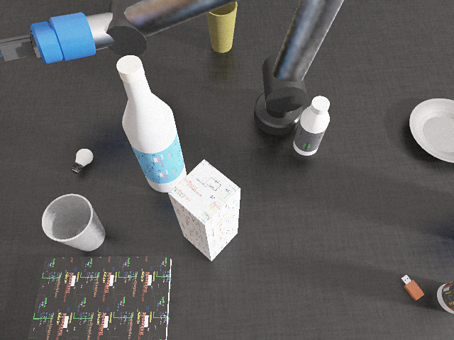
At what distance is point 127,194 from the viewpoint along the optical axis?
2.264 ft

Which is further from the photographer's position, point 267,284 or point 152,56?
point 152,56

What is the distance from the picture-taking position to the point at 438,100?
763 millimetres

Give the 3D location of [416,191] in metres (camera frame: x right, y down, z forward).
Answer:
(0.359, 0.041, 0.691)

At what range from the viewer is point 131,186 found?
69.7 cm

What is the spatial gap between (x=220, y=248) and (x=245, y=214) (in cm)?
8.3

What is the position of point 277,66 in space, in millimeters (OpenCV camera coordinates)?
(86, -177, 625)

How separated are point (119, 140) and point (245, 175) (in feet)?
0.874

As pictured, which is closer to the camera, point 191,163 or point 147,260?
point 147,260

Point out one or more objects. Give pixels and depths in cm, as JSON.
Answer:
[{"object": "bulb", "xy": [81, 160], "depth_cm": 69.5}, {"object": "plug", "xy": [412, 287], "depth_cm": 60.4}]

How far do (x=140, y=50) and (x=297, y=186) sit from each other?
1.278 ft

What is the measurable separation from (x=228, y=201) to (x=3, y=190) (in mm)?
481

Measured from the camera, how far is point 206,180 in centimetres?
48.6

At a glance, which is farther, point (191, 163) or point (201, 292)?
point (191, 163)

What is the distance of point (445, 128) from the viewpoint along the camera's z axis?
75.0 centimetres

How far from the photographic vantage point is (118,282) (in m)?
0.594

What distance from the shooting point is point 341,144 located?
738 mm

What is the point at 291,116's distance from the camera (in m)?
0.727
